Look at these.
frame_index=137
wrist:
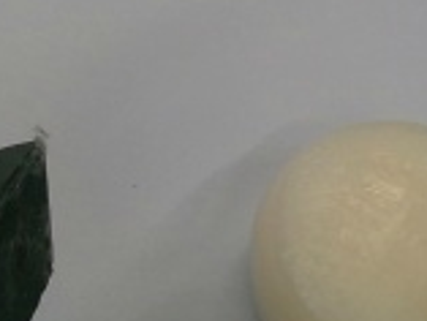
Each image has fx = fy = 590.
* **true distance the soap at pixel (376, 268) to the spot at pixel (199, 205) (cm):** 5.8
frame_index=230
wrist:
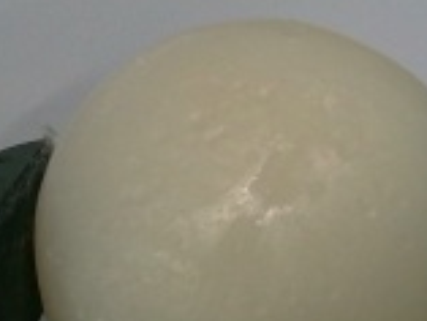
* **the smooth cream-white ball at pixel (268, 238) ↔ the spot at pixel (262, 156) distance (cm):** 1.0
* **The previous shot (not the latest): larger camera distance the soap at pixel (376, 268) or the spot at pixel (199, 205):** spot at pixel (199, 205)
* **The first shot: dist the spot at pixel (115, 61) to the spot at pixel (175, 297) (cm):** 8.5
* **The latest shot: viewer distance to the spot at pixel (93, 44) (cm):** 13.0
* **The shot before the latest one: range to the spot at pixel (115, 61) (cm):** 19.9
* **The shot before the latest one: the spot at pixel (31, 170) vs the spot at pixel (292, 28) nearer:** spot at pixel (31, 170)
